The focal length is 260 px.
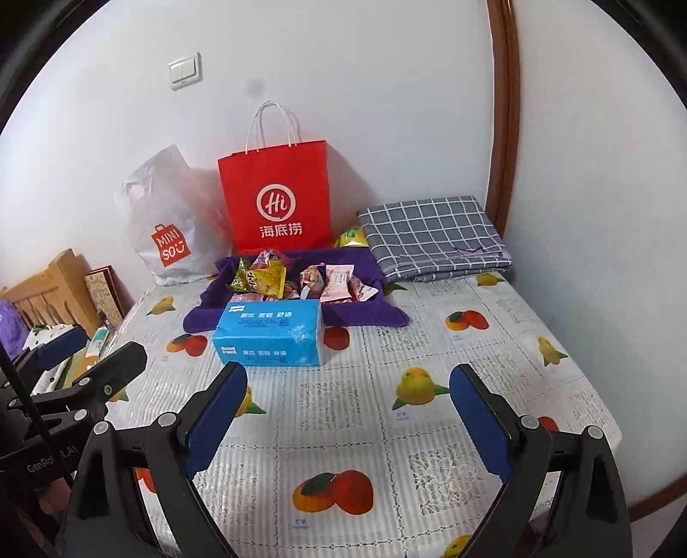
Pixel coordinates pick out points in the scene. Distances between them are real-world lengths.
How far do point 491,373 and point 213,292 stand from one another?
510mm

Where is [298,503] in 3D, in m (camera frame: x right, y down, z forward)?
(-0.051, 0.217, 0.204)

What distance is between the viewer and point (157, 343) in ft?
1.30

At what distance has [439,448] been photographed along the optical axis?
249mm

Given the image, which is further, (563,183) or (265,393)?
(563,183)

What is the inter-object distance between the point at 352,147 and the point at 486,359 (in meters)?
0.54

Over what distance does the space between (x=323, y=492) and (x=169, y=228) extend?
0.57 m

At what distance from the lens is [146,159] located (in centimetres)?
48.4

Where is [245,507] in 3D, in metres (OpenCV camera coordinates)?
(-0.109, 0.227, 0.194)

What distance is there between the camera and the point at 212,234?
53.8 cm

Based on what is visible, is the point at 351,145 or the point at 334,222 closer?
the point at 351,145

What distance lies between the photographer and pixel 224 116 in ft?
1.54

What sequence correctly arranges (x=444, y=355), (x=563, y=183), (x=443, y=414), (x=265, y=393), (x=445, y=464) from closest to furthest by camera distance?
(x=445, y=464)
(x=443, y=414)
(x=265, y=393)
(x=444, y=355)
(x=563, y=183)

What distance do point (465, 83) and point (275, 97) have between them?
1.544 ft

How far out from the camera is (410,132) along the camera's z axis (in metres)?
0.55

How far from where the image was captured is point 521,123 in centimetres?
46.8

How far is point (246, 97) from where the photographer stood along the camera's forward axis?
452 mm

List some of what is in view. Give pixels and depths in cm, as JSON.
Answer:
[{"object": "pack", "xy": [271, 335], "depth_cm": 33.7}]
